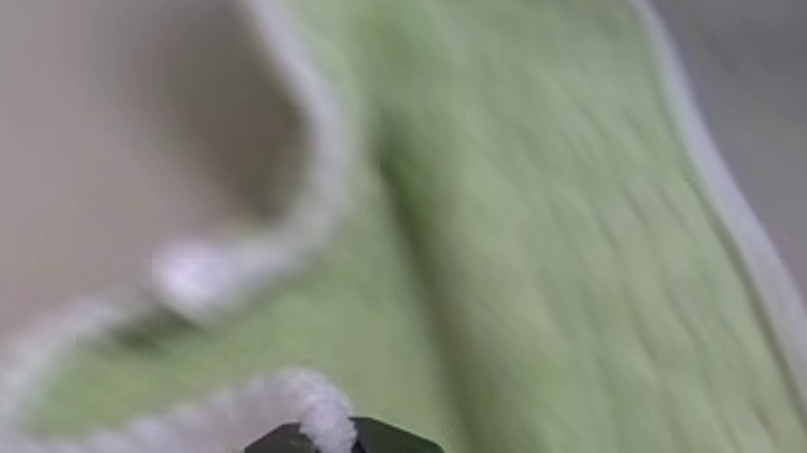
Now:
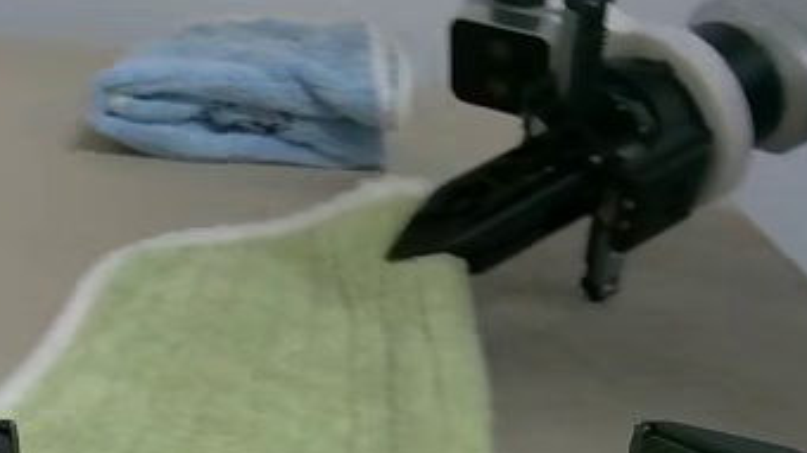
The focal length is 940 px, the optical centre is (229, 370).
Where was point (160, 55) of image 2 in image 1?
out of view
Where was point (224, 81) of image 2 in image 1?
out of view
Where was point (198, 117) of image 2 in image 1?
out of view
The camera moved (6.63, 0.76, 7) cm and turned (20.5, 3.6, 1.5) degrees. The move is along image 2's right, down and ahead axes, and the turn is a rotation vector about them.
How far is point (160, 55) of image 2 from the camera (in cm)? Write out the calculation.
Same point in image 1: out of view, so can't triangulate
Estimated depth ≈ 46.4 cm
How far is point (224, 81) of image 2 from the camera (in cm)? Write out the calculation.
Same point in image 1: out of view, so can't triangulate
Estimated depth ≈ 46.0 cm
